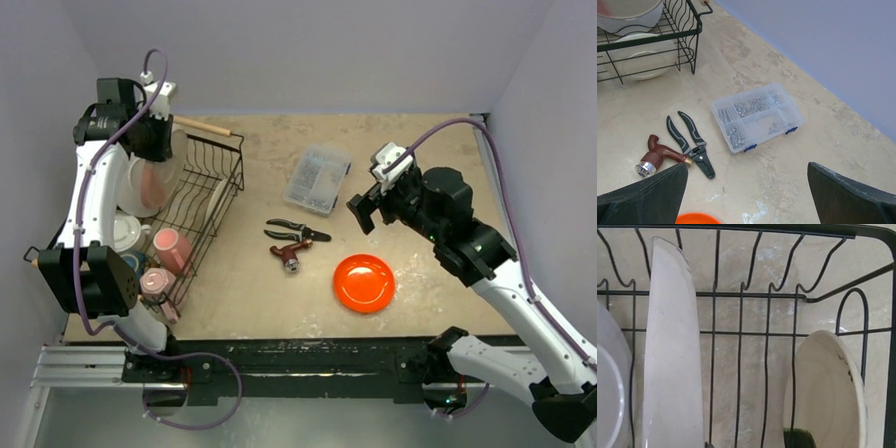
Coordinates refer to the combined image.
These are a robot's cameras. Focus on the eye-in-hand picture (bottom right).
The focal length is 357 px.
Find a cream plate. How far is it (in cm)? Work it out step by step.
Position in the image: (672, 338)
Opposite edges: (643, 411), (702, 411)
Size in pixels = 702 − 643 = 59 px
Real size ≈ 1.7 cm
Distance = focal length × real size ÷ size in pixels = 357 × 1.7 ÷ 59 = 10.3 cm
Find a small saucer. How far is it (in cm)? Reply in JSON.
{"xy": [824, 413], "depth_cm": 31.3}
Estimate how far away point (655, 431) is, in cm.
10.2
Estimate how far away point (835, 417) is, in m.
0.291
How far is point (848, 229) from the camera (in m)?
0.211
